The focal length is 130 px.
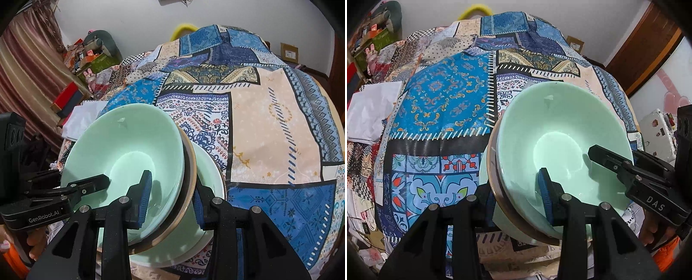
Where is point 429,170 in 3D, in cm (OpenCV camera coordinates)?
(-13.7, 4.7, 16.2)

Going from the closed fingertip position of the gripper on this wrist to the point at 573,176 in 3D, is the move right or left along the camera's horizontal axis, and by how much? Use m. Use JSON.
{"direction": "right", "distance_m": 0.061}

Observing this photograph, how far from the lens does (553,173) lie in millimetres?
134

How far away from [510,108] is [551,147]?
0.229 feet

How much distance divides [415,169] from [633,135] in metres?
0.508

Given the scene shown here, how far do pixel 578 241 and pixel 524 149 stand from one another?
0.092 m

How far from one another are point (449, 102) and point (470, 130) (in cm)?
7.8

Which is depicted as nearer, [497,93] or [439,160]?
[439,160]

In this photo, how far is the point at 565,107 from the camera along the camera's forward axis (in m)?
0.141

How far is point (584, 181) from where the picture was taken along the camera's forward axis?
138mm

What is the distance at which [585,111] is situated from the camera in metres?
0.141

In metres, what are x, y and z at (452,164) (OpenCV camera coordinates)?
(-0.100, 0.038, 0.176)

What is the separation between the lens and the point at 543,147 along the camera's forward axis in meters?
0.142

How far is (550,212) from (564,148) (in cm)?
9.2

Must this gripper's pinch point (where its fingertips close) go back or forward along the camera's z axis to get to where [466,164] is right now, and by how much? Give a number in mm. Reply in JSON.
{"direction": "forward", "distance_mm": 49}

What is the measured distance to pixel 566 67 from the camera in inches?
12.75

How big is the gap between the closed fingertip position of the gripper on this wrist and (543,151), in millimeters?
34

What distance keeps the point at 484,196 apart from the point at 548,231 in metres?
0.048

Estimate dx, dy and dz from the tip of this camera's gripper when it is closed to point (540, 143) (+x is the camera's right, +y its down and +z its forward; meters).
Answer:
(0.022, -0.030, 0.011)

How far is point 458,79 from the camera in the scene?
9.55 inches

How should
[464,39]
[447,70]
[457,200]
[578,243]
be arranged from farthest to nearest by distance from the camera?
[464,39] → [447,70] → [457,200] → [578,243]

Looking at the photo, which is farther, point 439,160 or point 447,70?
point 447,70

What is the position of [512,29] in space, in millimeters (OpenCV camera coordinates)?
(-41, -554, 495)

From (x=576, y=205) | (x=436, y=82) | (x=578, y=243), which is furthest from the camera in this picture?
(x=436, y=82)

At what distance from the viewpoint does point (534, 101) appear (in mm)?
121

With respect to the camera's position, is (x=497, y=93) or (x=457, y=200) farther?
(x=497, y=93)

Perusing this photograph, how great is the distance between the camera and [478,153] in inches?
7.41
